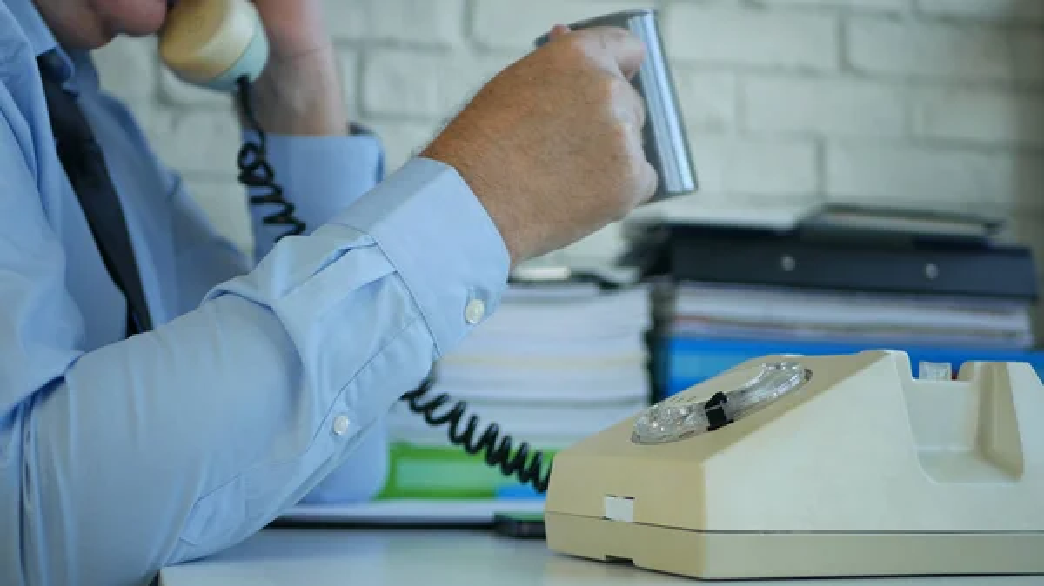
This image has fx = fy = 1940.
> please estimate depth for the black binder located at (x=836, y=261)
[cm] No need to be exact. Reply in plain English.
The black binder located at (x=836, y=261) is at a depth of 149 cm.
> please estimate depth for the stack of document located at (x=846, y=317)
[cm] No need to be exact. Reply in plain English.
The stack of document located at (x=846, y=317) is at a depth of 150 cm.
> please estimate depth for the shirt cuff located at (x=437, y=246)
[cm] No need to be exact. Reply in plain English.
The shirt cuff located at (x=437, y=246) is at a depth of 110 cm.
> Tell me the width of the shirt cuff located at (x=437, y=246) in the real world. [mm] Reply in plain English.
The shirt cuff located at (x=437, y=246) has a width of 61 mm.
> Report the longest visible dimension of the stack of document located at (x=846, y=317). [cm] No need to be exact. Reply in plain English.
Based on the photo, the length of the stack of document located at (x=846, y=317) is estimated at 29 cm.
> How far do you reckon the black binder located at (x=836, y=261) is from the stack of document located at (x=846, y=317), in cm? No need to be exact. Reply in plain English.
distance from the black binder located at (x=836, y=261) to the stack of document located at (x=846, y=317) is roughly 5 cm
